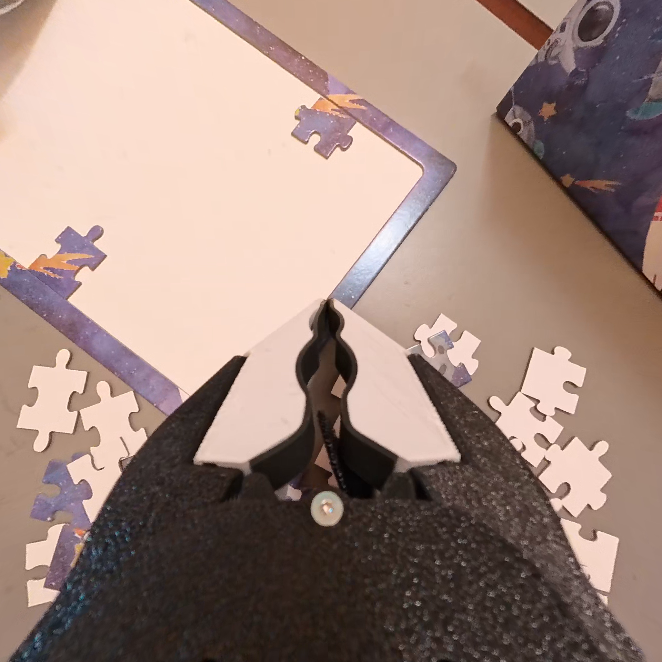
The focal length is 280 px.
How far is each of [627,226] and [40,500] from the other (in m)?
0.344

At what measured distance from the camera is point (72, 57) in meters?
0.167

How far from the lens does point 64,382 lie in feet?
0.472

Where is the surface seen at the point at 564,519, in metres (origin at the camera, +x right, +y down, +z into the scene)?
(0.123, 0.099, 0.146)

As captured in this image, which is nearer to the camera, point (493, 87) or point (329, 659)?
point (329, 659)

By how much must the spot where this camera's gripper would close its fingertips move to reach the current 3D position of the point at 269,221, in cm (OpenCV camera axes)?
(-3.5, -4.8, 0.9)

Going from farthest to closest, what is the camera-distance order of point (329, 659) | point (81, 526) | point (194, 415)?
point (81, 526) > point (194, 415) > point (329, 659)

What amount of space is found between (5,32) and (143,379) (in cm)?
22.7

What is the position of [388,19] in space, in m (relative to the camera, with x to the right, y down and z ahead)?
(0.038, -0.204, 0.182)

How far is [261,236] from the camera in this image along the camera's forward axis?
16.0cm

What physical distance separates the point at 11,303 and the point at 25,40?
0.530ft

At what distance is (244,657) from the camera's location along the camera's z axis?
0.120 ft

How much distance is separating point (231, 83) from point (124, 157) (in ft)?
0.256

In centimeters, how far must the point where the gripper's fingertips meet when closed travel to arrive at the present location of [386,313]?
3.3

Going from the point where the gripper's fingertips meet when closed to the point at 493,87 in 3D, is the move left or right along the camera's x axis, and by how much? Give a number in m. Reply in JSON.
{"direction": "right", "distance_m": 0.106}

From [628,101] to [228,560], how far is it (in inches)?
9.16

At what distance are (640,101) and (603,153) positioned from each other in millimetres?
23

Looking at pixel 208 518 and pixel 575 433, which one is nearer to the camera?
pixel 208 518

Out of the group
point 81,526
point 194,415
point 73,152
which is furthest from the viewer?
point 73,152

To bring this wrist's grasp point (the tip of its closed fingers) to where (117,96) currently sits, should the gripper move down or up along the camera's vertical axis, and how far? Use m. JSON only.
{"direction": "up", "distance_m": 0.125}

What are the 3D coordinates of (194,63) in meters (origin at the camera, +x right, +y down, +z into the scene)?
(-0.084, -0.164, 0.171)

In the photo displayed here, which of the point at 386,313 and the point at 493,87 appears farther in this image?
the point at 493,87

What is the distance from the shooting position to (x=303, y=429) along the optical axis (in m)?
0.071

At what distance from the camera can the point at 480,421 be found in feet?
0.238

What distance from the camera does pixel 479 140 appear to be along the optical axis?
17.4 centimetres

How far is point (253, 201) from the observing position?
162mm

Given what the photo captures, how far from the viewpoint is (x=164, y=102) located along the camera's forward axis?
167 millimetres
